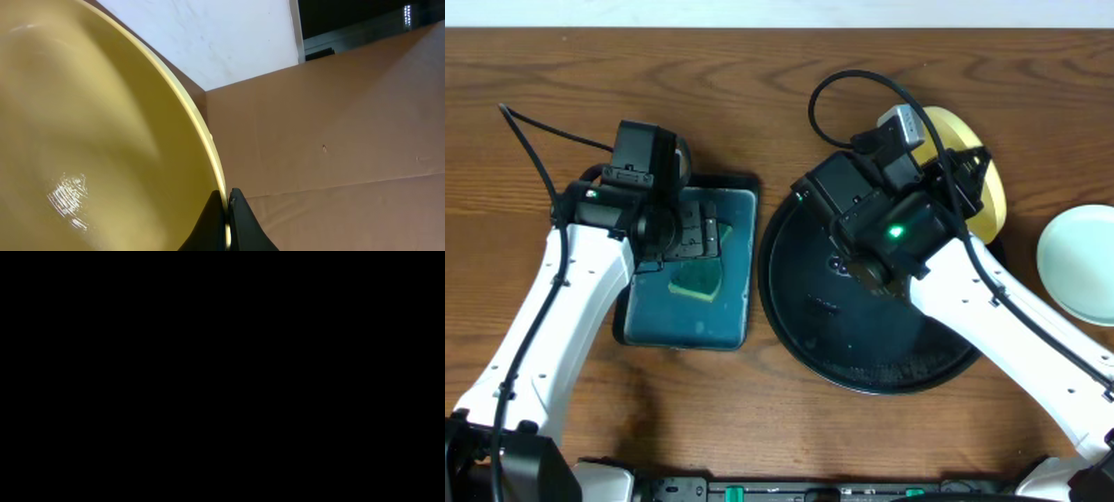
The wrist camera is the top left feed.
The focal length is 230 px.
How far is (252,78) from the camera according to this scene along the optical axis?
796 millimetres

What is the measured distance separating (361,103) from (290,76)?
0.734 feet

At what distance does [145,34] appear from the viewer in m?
0.562

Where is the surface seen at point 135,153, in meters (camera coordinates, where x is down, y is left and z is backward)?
(0.017, 0.050, -0.132)

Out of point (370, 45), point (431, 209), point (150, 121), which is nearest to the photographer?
point (150, 121)

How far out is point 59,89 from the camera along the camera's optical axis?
5.10 inches

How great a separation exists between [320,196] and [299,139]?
168 millimetres

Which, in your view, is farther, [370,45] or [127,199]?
[370,45]

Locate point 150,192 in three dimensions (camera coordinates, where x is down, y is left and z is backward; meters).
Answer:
(0.041, 0.042, -0.136)

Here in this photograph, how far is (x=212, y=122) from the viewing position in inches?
31.73

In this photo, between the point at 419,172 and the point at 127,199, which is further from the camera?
the point at 419,172

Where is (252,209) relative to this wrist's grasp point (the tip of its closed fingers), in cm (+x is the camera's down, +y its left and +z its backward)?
(22.4, -9.8, -58.8)

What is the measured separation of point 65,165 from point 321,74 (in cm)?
72.9

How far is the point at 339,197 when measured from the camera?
60.9cm

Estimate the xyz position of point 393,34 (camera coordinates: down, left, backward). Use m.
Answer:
(-0.268, -0.512, -0.660)

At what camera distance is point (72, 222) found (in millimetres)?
147

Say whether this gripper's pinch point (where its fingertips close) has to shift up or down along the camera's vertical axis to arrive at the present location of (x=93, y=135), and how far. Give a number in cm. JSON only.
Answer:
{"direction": "up", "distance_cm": 2.8}

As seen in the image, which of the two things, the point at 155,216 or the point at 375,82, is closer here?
the point at 155,216

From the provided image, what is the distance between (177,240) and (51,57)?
128 mm

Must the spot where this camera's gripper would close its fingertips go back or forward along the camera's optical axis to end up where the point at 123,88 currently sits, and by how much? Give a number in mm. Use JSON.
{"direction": "forward", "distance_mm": 27}

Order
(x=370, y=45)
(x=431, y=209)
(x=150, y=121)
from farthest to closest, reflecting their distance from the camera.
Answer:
(x=370, y=45) > (x=431, y=209) > (x=150, y=121)

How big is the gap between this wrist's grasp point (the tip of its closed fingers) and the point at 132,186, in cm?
7.0

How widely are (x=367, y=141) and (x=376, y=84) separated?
6.65 inches

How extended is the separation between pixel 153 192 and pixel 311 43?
69.7 cm

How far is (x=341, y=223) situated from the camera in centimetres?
59.1

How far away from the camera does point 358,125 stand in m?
0.632

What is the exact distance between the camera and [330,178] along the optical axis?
24.69 inches
